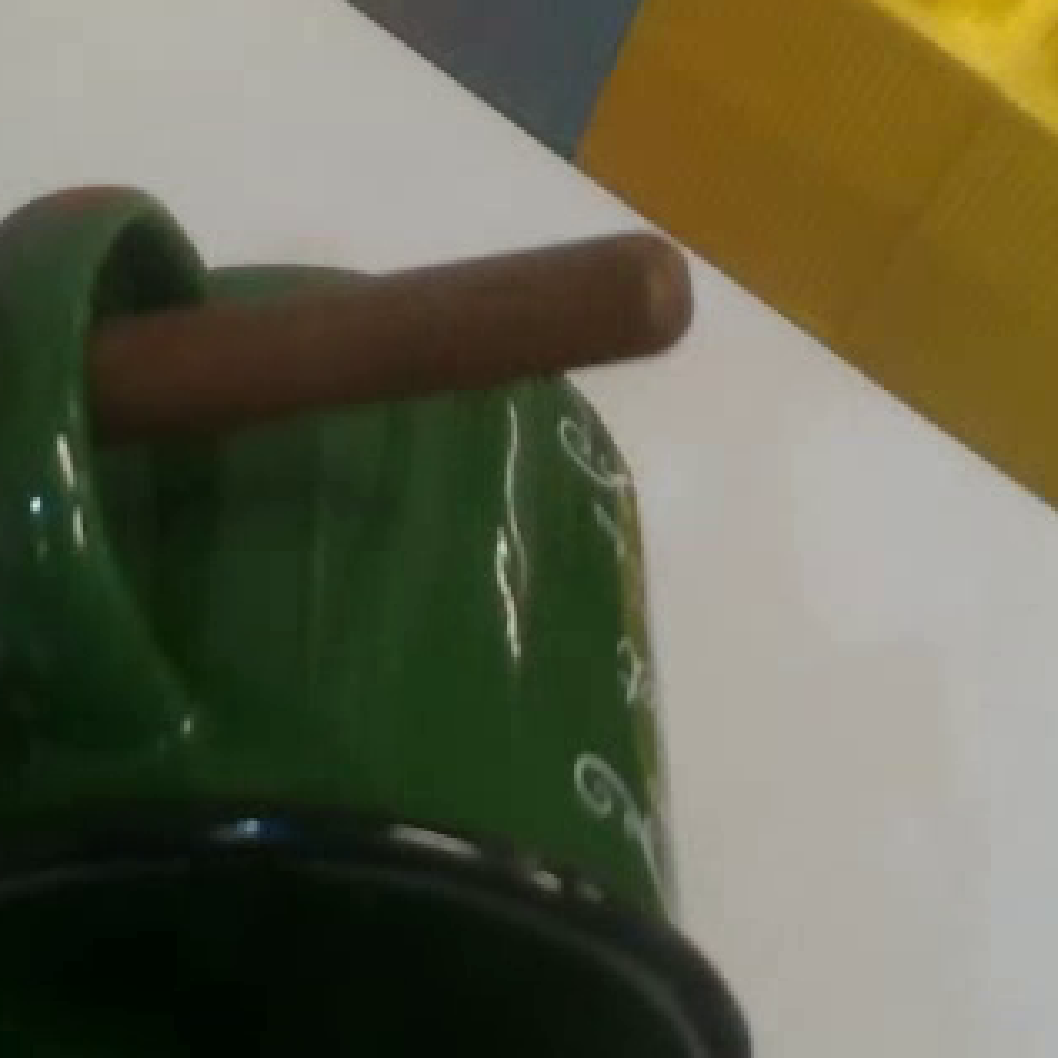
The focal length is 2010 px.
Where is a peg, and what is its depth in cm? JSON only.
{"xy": [385, 325], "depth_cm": 14.8}
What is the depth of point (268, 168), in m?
0.562
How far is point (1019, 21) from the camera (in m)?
0.827
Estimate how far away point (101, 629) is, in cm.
15.3
